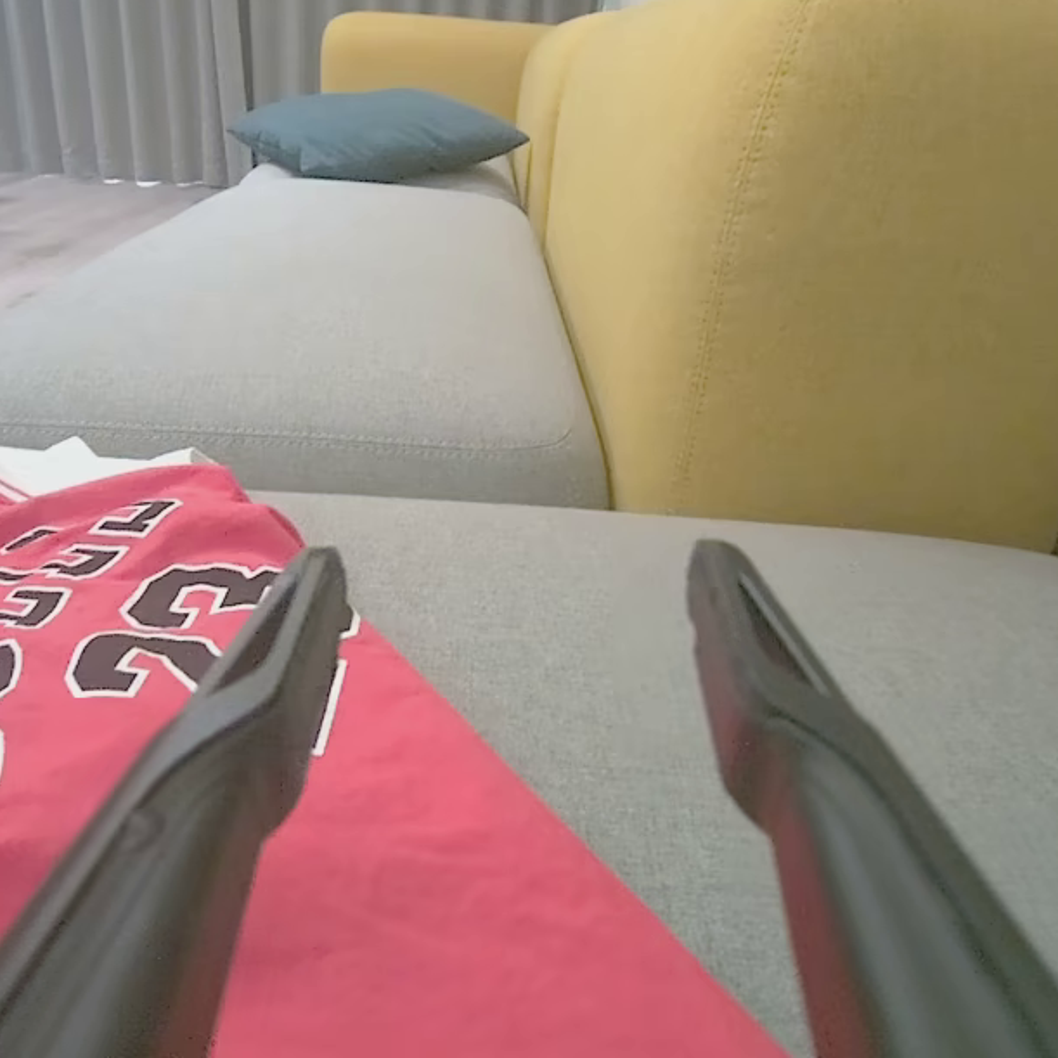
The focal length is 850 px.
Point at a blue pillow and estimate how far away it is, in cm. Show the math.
Pixel: (390, 134)
Endpoints: (247, 145), (512, 126)
Size in the image = sqrt((512 - 247)^2 + (145 - 126)^2) = 266 px
Actual size ≈ 53.5 cm
Distance = focal length * actual size / size in the image = 850 * 53.5 / 266 = 171.0 cm
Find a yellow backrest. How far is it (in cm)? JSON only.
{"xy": [868, 189], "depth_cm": 48.7}
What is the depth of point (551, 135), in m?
1.579
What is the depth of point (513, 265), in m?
1.071
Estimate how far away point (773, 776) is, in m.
0.081
